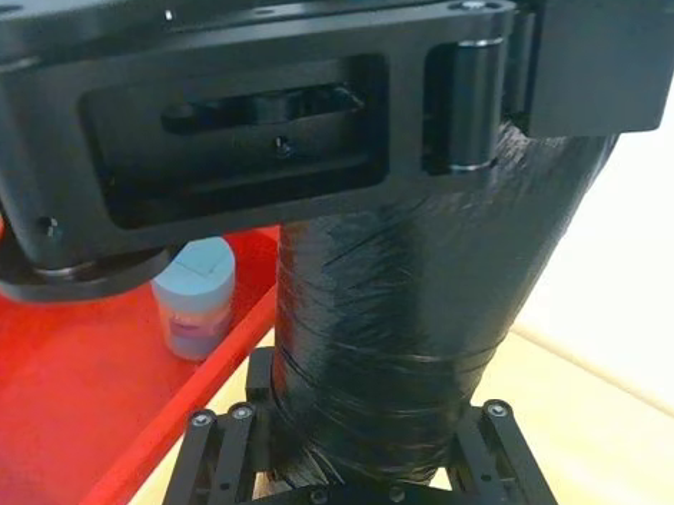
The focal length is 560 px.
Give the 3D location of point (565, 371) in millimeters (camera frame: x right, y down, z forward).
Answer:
(140, 73, 344)

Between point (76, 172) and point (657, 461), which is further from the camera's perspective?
point (657, 461)

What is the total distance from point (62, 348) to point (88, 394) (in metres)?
0.039

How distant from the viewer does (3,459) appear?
1.052 feet

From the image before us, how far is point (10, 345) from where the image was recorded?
361 mm

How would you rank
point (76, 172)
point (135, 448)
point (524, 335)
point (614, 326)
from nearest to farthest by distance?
1. point (76, 172)
2. point (135, 448)
3. point (614, 326)
4. point (524, 335)

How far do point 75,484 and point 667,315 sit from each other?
0.341 metres

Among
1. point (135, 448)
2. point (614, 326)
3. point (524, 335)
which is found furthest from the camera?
point (524, 335)

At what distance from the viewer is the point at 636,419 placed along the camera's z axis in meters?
0.336

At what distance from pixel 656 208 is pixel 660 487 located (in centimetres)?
19.3

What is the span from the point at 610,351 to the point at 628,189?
109 millimetres

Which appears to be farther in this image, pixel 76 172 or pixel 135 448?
pixel 135 448

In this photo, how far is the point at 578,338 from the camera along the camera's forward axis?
335 mm

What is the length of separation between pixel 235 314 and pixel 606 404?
242 mm

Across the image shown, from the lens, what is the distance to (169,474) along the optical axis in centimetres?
25.0

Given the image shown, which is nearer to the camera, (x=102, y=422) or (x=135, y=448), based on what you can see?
(x=135, y=448)

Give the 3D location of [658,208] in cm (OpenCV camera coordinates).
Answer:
(14.8, -2.0, 26.2)

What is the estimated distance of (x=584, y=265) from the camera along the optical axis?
0.306 metres

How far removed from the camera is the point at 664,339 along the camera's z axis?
0.305 meters

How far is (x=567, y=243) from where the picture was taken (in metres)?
0.303

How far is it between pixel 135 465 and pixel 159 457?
1.2cm

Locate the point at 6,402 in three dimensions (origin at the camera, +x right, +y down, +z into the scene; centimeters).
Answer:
(-20.5, 9.3, 34.0)

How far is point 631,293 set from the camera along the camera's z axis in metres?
0.300
